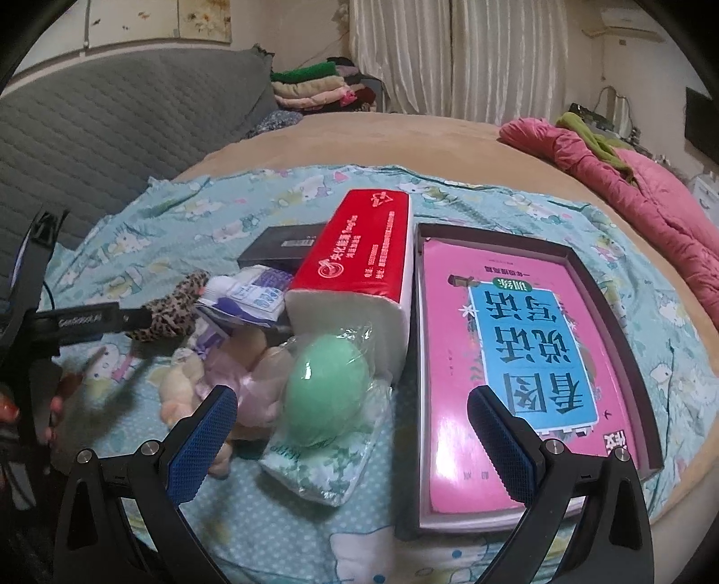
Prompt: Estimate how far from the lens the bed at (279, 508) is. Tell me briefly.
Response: The range from the camera to the bed at (279, 508) is 13.7cm.

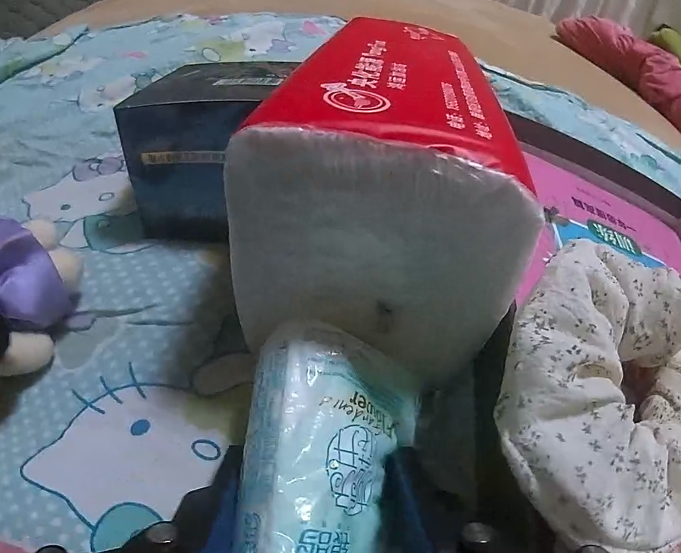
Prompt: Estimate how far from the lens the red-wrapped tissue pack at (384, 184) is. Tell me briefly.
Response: The range from the camera to the red-wrapped tissue pack at (384, 184) is 8.3cm.

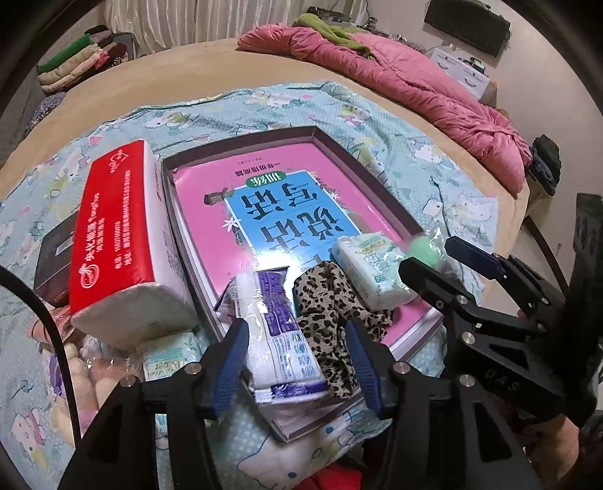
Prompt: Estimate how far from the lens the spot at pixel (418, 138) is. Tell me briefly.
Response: The range from the camera to the spot at pixel (418, 138) is 39.1cm.

